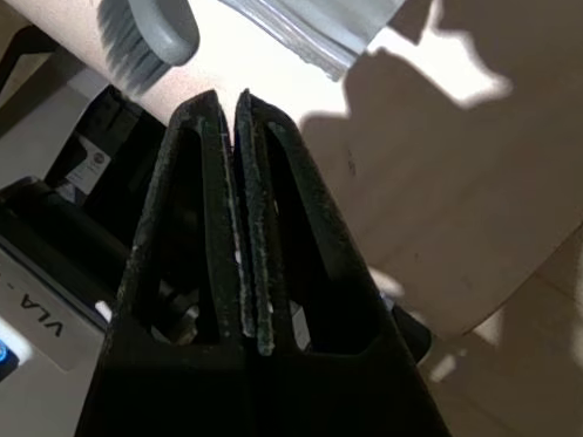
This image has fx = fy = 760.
Which sits further from the lens, the spot at pixel (1, 260) or the spot at pixel (15, 113)? Tell me briefly. Answer: The spot at pixel (15, 113).
What's the depth to the spot at pixel (472, 270), in cm? Tell me briefly. Answer: Looks like 27.0cm.
is the spot at pixel (398, 152) nearer to camera compared to the spot at pixel (565, 338) Answer: yes
Is the camera more than 20cm away from the spot at pixel (580, 109)? Answer: yes
Compute the depth of the spot at pixel (352, 181) in camera coordinates. I need it in cm. Tell me briefly. Answer: 27.2cm from the camera.
